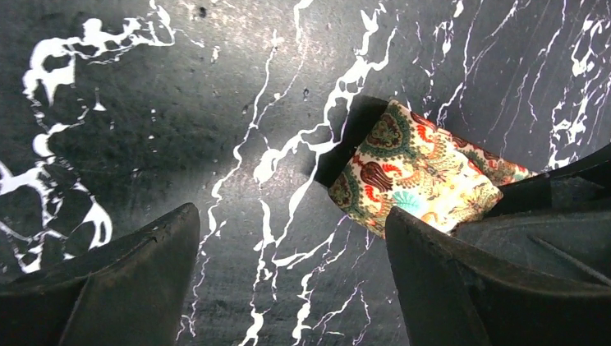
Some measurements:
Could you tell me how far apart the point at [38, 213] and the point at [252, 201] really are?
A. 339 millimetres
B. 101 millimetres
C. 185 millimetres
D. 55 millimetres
B. 101 millimetres
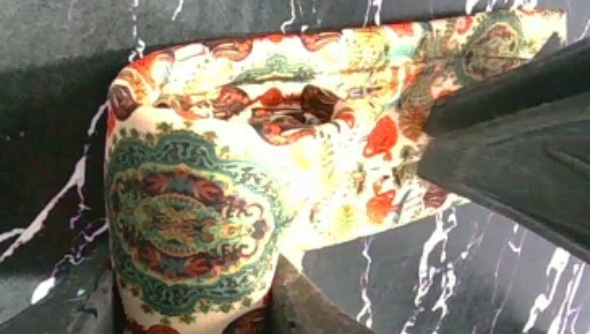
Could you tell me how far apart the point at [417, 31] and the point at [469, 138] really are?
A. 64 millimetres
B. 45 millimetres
B. 45 millimetres
